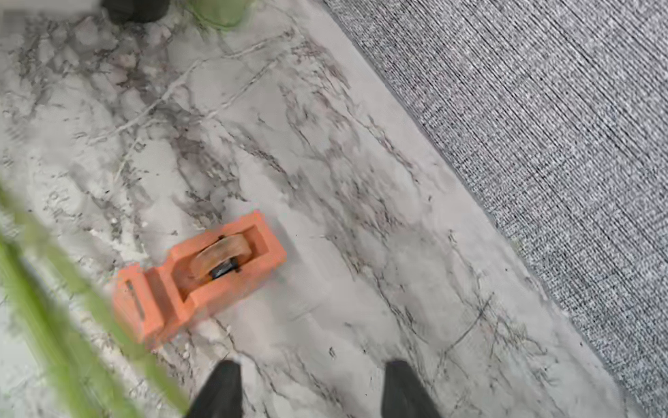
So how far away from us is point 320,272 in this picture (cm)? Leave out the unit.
44.8

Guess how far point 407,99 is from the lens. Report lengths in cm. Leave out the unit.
64.3

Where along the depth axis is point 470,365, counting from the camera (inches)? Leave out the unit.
18.9

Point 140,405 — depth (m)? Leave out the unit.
0.330

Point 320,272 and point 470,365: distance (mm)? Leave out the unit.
171

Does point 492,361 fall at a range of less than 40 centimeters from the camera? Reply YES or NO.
NO

